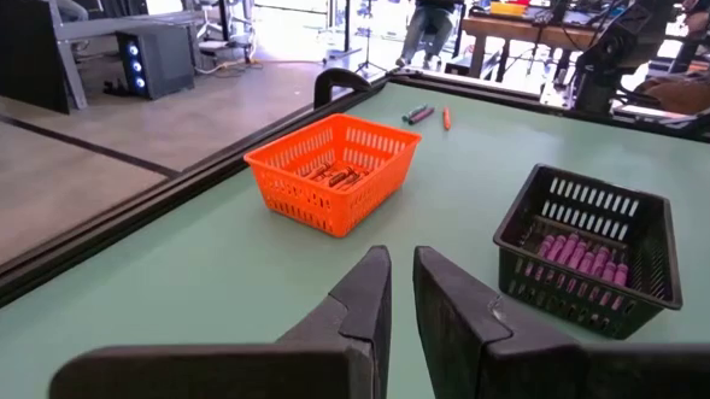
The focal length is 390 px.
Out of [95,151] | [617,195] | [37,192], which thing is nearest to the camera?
[617,195]

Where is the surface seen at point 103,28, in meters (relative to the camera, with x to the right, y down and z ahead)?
(-1.609, -1.094, 2.506)

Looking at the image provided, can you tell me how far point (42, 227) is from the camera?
1.554m

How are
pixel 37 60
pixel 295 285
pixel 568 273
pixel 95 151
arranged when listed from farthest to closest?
pixel 37 60 > pixel 95 151 > pixel 295 285 > pixel 568 273

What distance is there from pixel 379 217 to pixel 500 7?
191.0 cm

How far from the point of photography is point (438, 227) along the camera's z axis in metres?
0.378

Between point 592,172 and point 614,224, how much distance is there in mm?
156

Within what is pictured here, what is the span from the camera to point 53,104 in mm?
2557

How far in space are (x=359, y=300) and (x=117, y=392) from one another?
0.140 ft

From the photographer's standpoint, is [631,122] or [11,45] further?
[11,45]

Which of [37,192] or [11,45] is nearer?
[37,192]

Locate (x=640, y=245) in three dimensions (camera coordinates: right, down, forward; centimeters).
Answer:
(24.8, 4.0, 33.0)

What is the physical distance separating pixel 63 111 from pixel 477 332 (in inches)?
125.18

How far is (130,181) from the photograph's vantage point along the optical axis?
1868 millimetres

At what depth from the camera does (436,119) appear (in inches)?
24.86

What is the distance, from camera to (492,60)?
255.0 cm

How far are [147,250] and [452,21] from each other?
11.434 ft

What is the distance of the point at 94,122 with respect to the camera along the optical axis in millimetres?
2440

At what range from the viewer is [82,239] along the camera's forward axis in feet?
1.047

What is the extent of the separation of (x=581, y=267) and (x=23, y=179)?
7.629 ft

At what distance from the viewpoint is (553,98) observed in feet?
2.325

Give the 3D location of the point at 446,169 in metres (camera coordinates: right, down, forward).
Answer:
(0.114, -0.037, 0.482)
